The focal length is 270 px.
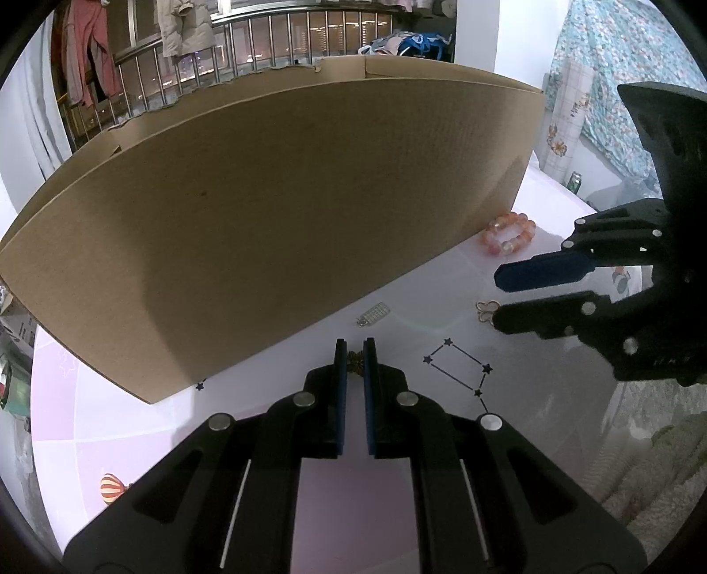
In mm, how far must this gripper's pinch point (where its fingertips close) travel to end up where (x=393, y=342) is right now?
20

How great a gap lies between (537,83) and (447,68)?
1.50 m

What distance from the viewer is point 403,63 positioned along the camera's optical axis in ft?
0.68

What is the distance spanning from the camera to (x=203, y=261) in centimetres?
7.8

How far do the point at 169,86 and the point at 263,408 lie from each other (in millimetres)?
2325

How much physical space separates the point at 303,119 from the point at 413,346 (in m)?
0.11

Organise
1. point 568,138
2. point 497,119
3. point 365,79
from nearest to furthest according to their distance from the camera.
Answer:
point 365,79 → point 497,119 → point 568,138

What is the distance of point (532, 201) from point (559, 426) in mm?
222

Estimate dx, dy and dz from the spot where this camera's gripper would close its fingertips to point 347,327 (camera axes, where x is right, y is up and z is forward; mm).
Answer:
(-4, 12, 10)

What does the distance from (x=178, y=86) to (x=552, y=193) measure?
7.577 ft

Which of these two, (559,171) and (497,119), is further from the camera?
(559,171)

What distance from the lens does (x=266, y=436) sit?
6.0cm

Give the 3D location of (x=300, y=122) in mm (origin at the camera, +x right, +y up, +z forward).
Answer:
(-15, 45, 65)

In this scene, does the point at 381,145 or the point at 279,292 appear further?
the point at 279,292

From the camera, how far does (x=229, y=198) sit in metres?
0.07

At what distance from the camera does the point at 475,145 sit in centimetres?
11.5

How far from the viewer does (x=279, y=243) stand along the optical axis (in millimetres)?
93

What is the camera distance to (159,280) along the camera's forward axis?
2.83 inches

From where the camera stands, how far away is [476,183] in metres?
0.14

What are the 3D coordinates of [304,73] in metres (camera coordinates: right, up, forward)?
(-0.055, 0.222, 0.220)

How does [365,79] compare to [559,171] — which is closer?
[365,79]

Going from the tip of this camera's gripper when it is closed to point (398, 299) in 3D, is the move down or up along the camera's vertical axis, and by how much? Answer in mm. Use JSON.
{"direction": "up", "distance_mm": 25}

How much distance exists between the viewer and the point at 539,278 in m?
0.12

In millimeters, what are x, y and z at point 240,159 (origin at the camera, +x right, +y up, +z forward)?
(-31, 34, 64)

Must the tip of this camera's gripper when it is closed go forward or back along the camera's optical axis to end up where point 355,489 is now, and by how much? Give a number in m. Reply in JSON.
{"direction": "back", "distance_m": 0.042}

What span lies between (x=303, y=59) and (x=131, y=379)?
2.38m

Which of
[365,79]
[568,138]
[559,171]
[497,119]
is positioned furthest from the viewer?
[559,171]
